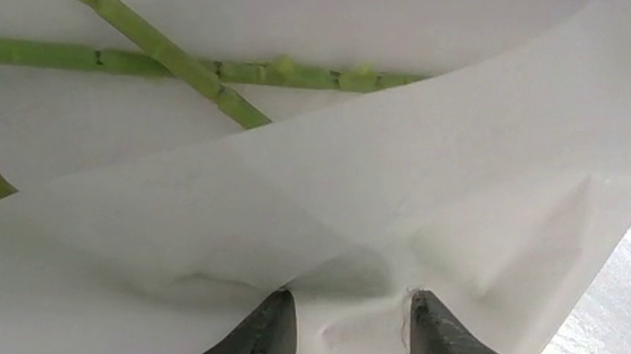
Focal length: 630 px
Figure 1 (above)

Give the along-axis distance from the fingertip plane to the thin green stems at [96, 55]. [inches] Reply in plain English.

Moving straight along its axis, the tool tip reaches the level of the thin green stems at [96, 55] after 0.7 inches.

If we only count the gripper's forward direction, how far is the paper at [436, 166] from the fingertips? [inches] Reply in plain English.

Depth-wise, along the approach, the paper at [436, 166] lies in front of the fingers by 1.0 inches.

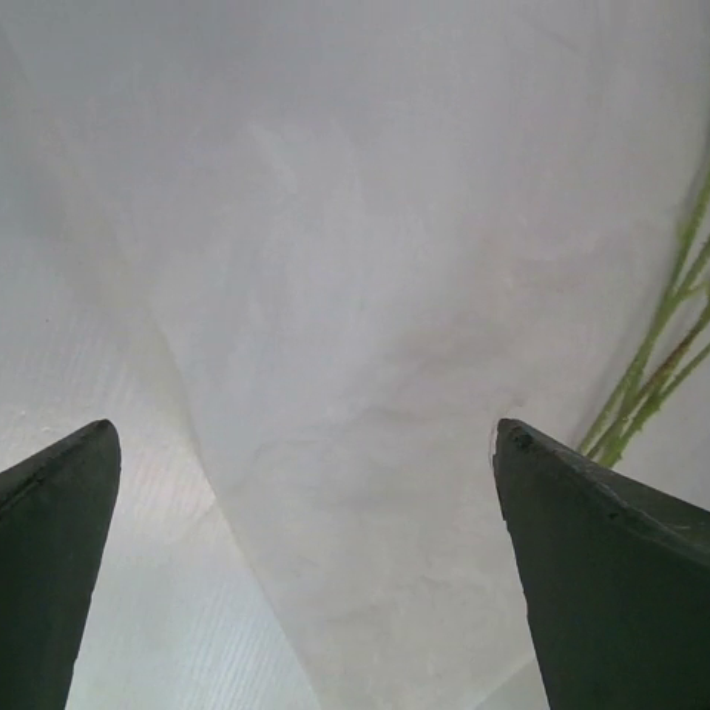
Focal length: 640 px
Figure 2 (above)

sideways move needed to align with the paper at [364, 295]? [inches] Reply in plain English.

Measured sideways from the fingers, the position of the paper at [364, 295] is 0.9 inches to the right.

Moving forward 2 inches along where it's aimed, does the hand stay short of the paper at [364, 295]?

yes

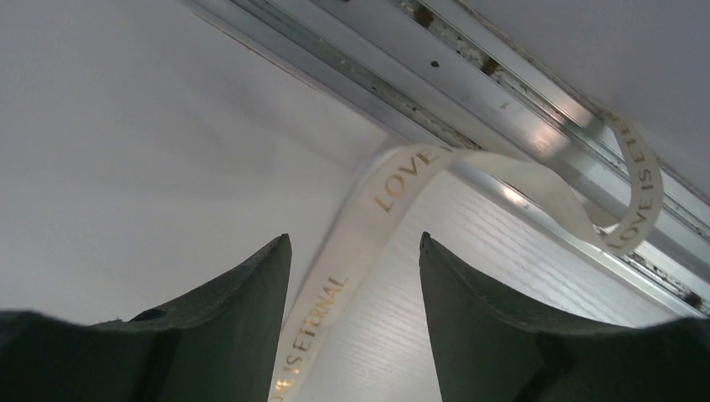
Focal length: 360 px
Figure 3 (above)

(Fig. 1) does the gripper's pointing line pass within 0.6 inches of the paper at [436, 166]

no

